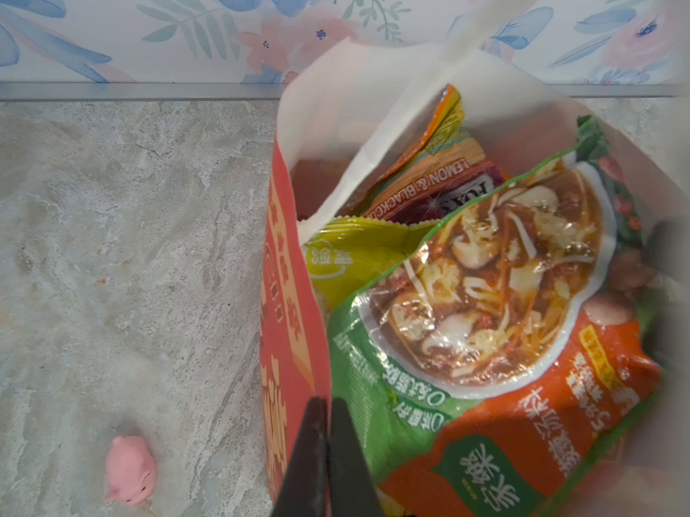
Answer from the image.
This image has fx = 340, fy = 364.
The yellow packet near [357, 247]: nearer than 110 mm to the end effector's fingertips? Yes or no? yes
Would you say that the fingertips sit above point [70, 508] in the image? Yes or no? yes
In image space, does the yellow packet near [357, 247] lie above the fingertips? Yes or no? yes
